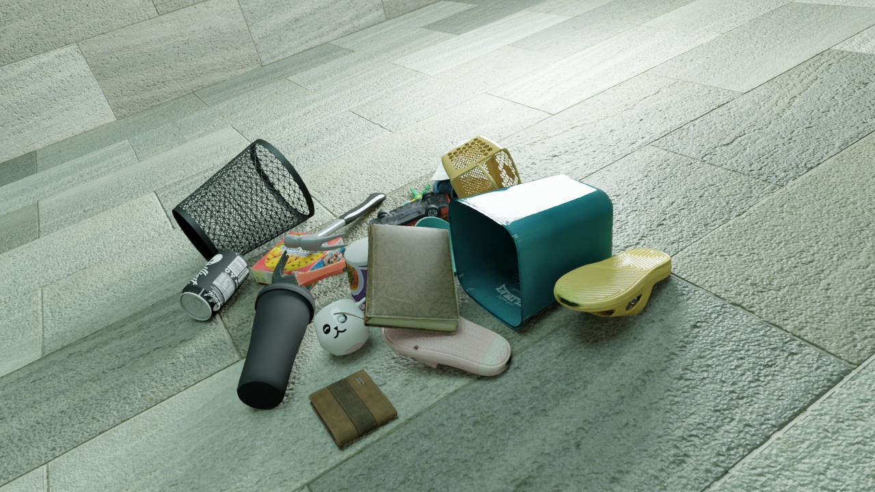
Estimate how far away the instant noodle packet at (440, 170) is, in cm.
145.0
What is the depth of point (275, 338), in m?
1.004
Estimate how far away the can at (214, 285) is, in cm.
127.5
